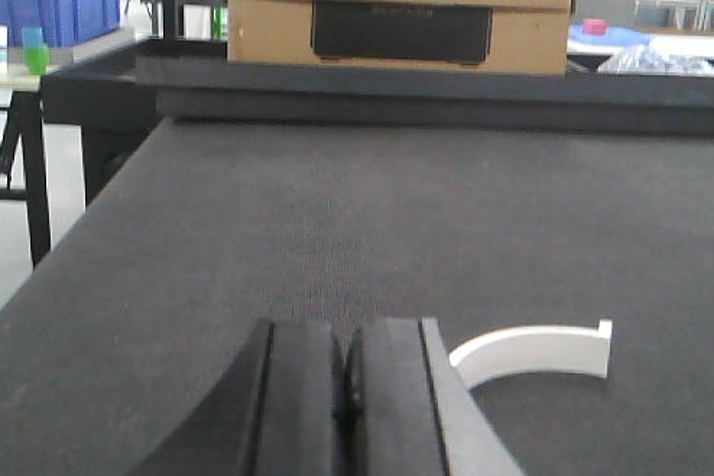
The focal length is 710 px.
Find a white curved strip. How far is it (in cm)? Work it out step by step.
Location: (526, 347)
Edges: (529, 325), (533, 370)
Size in the image = sqrt((533 - 529)^2 + (370 - 325)^2) = 45 px
True size: about 2.7 cm
Distance = focal length * true size / size in the image = 710 * 2.7 / 45 = 42.6 cm
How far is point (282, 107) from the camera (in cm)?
94.5
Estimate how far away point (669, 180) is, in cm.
78.7
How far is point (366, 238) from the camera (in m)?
0.60
